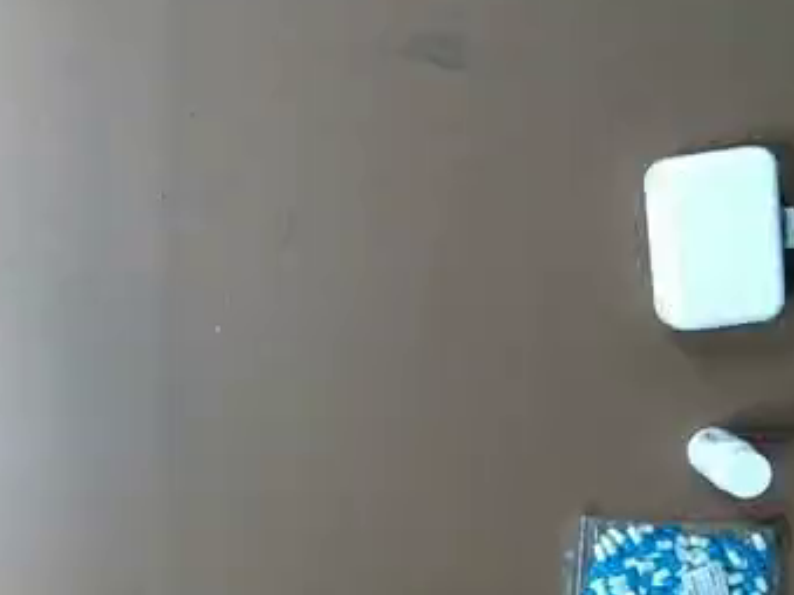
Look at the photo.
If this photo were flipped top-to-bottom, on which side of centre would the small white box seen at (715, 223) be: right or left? right
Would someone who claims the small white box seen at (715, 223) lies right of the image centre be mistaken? no
